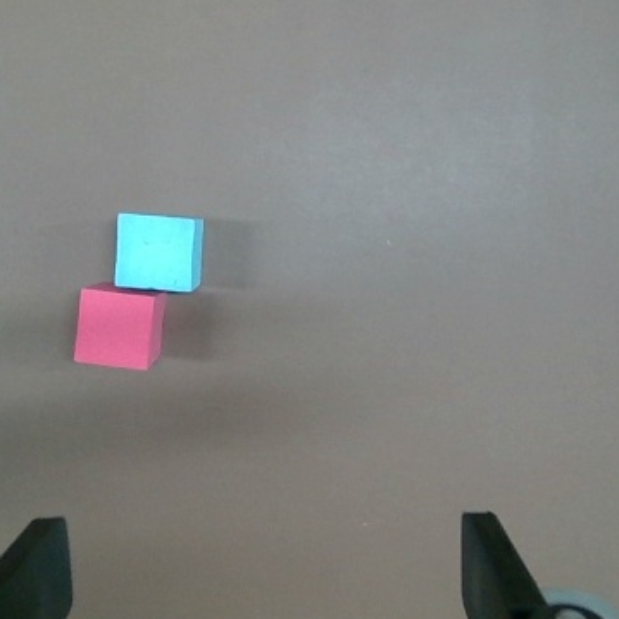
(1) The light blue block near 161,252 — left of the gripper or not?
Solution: Yep
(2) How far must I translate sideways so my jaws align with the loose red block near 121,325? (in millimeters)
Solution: Left 137 mm
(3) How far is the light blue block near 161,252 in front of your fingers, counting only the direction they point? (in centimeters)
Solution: 37.3 cm
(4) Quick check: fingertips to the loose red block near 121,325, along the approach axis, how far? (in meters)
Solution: 0.370 m
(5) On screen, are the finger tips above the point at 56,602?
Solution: Yep
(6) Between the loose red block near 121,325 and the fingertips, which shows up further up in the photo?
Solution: The loose red block near 121,325
